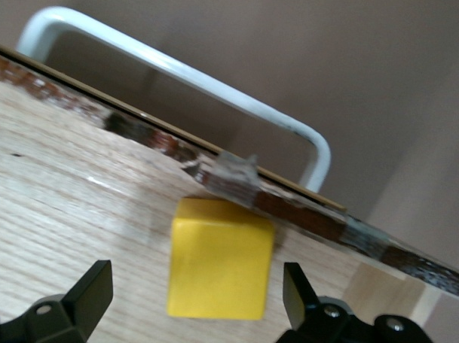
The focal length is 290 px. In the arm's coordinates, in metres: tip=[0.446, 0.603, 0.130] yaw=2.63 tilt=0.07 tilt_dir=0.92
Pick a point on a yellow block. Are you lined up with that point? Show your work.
Yellow block: pixel (219, 258)
Going straight down, the gripper lands at: (200, 269)
Error right in the picture ≈ 0.010 m
Error up in the picture ≈ 0.010 m
Picture right, in the arm's axes = (cos(yaw), sin(yaw)) = (cos(2.63), sin(2.63)) = (-0.872, 0.490)
Picture up, in the arm's axes = (-sin(yaw), cos(yaw)) = (-0.490, -0.872)
Move = error right * picture right + error up * picture up = 0.010 * (-0.872, 0.490) + 0.010 * (-0.490, -0.872) = (-0.014, -0.004) m
Goal = tip + move = (0.446, 0.603) + (-0.014, -0.004) = (0.432, 0.599) m
Distance to move = sqrt((-0.014)^2 + (-0.004)^2) = 0.015 m
Lined up (within 0.02 m)? 0.015 < 0.02, so yes
